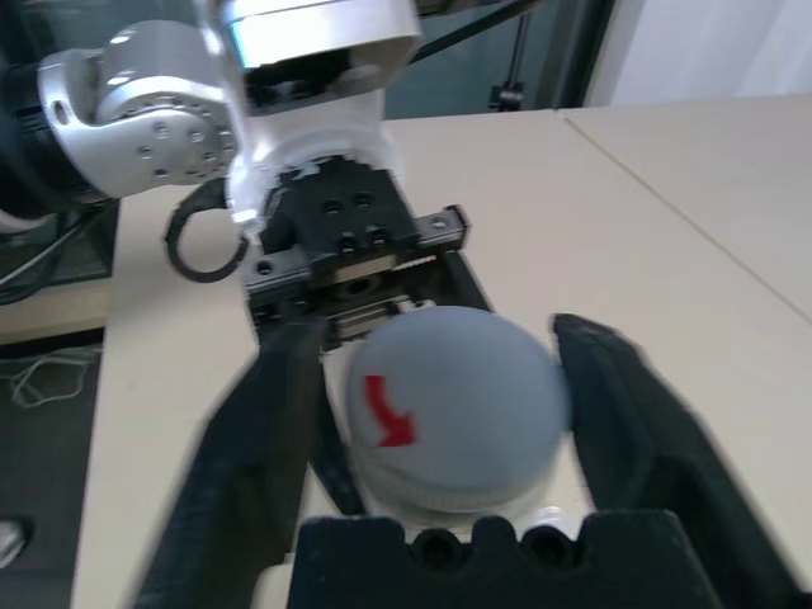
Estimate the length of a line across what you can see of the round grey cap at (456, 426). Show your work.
Physical size: about 4.9 cm
Opposite edges: (456, 306), (456, 513)
Size in the image = 513 - 306 = 207 px
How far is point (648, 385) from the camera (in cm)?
9.0
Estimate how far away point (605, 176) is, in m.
0.67
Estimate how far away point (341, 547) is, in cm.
6.1
